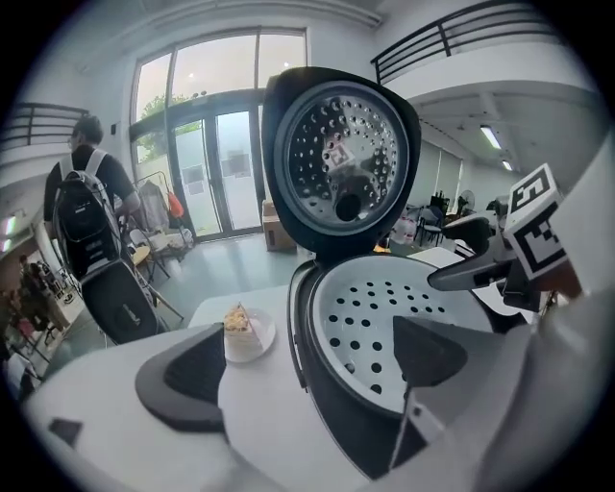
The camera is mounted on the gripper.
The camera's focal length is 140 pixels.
Prompt: From this vantage point, how far off is pixel [298, 324]? (in meters)
Response: approx. 0.15 metres

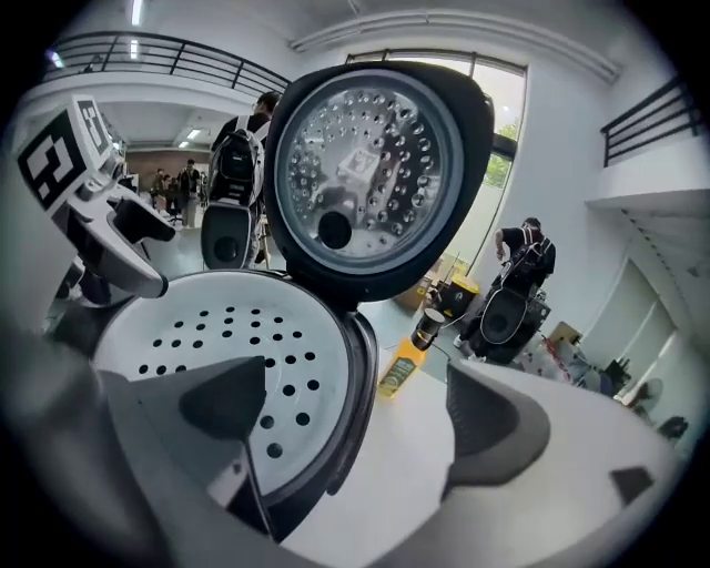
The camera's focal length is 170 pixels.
Prompt: From this vantage point, how far off is pixel [486, 320]? (in meters)
Response: approx. 1.36 metres

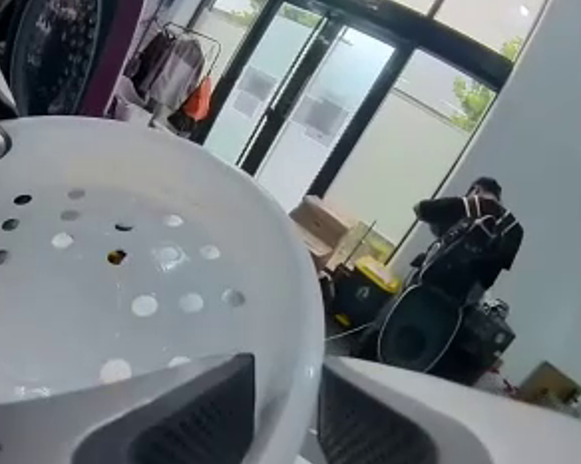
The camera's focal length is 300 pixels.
Prompt: From this vantage point, how far off is pixel [470, 277]? (in meters)
Response: approx. 1.32 metres

